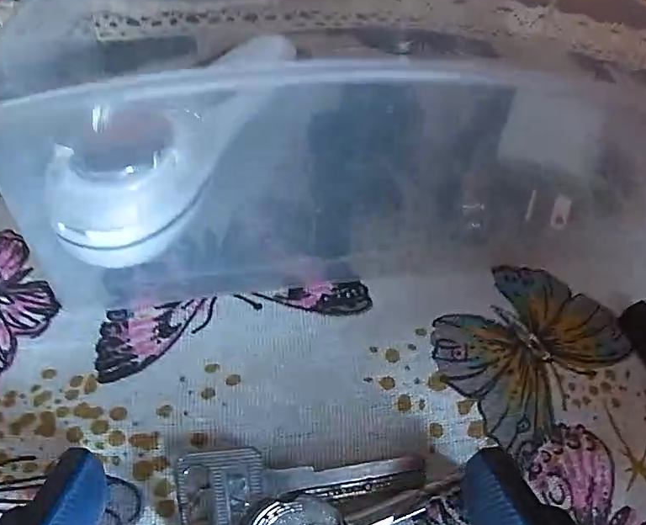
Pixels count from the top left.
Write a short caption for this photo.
A robot gripper reaches toward small shiny items beside a see-through container on a patterned cloth.
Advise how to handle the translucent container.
Grip it gently by its rim and keep it level so that its contents don't slide or spill.
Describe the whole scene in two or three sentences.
A translucent plastic container holding a rounded white object with a handle sits on a light cloth printed with colorful butterflies and golden dots. In front of it, near the bottom edge, are some shiny metallic items and a small clear piece with molded shapes. Two blue-and-black gripper tips show at the lower corners.
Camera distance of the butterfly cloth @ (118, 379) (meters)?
About 0.125 m
